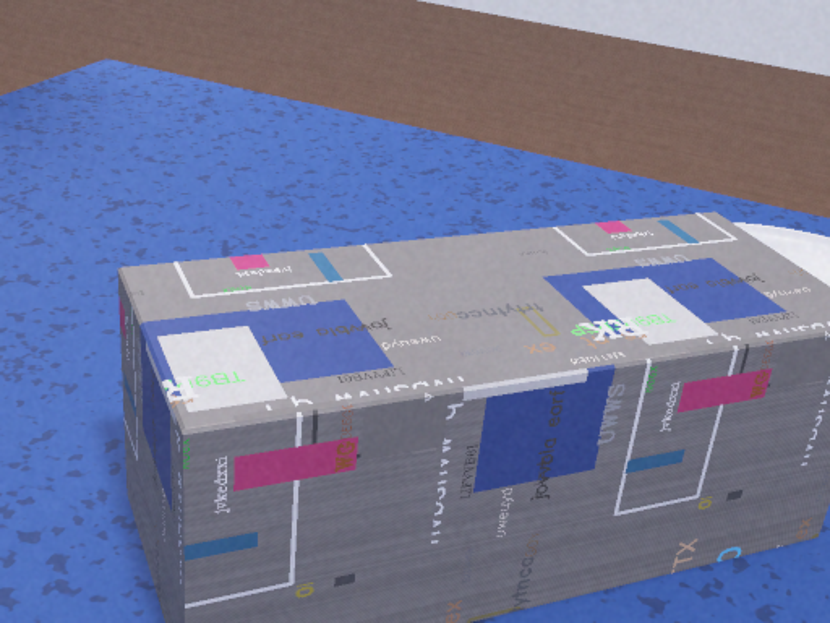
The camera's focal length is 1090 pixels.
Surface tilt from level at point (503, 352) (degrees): 0°
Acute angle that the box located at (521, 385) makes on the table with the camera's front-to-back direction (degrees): 64°
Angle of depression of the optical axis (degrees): 28°
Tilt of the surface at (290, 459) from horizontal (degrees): 90°
